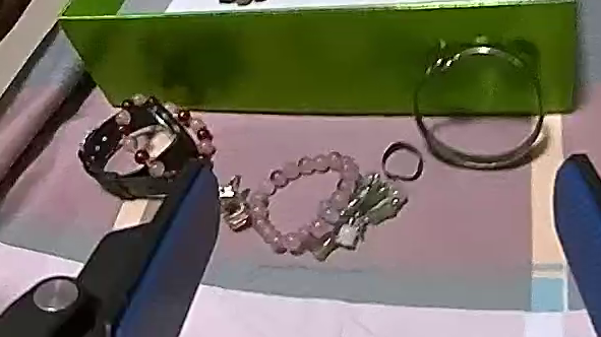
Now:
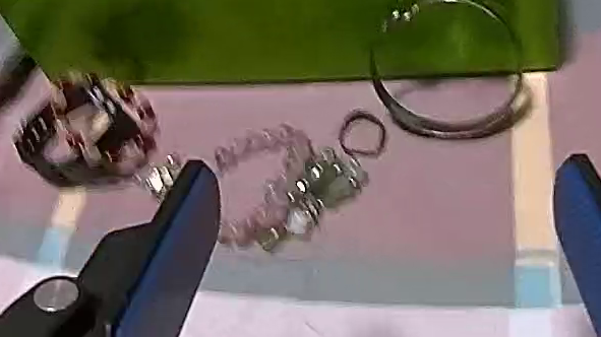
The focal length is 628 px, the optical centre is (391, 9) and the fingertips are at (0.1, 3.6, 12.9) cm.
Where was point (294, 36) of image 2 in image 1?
[342, 73]
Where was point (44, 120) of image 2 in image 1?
[106, 135]
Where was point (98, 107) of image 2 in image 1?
[161, 127]
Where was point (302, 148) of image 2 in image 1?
[350, 172]
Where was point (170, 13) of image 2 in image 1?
[227, 47]
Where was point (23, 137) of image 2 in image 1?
[86, 150]
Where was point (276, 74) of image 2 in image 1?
[326, 107]
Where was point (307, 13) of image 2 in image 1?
[354, 54]
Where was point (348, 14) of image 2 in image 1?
[391, 57]
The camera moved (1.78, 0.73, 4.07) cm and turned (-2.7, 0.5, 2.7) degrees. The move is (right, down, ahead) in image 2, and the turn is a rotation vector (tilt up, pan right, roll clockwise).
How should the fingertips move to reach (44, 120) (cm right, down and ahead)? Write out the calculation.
Same point in image 1: (106, 135)
Lens distortion: too large to triangulate
Depth: about 27.6 cm
Right of the camera: about -17.4 cm
Down from the camera: about 5.6 cm
Offset = (right, down, depth) - fingertips = (-17.4, 5.6, 27.6) - (0.1, 3.6, 12.9) = (-17.5, 2.0, 14.7) cm
Between the fingers? no
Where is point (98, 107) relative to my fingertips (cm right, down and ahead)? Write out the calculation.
Same point in image 1: (161, 127)
Lens distortion: too large to triangulate
Depth: about 26.5 cm
Right of the camera: about -13.5 cm
Down from the camera: about 4.5 cm
Offset = (right, down, depth) - fingertips = (-13.5, 4.5, 26.5) - (0.1, 3.6, 12.9) = (-13.6, 0.9, 13.6) cm
Between the fingers? no
